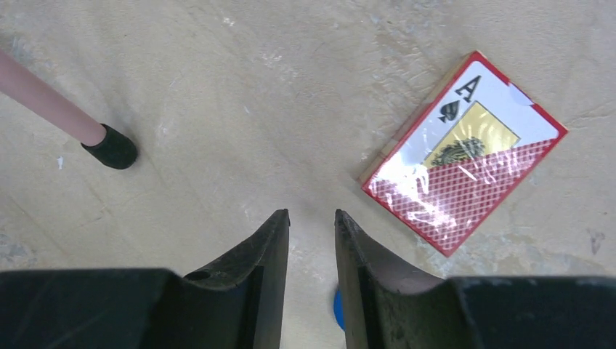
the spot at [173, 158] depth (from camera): 19cm
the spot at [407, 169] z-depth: 17cm
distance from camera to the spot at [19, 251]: 21cm
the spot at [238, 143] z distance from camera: 19cm
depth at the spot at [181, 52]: 18cm
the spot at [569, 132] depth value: 18cm
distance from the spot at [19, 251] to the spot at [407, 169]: 26cm
